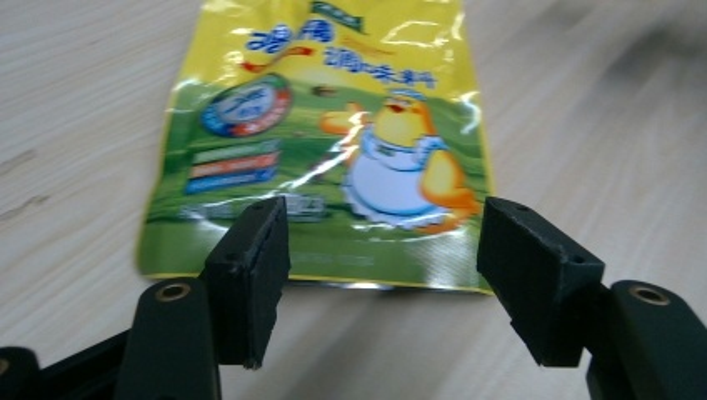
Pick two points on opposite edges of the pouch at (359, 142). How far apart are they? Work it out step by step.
True size ≈ 15.3 cm
Edge pixels: (164, 133), (485, 148)
Size in pixels = sqrt((485 - 164)^2 + (148 - 133)^2) = 321 px
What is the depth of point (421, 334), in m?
0.14
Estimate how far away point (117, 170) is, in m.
0.16
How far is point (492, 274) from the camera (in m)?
0.09
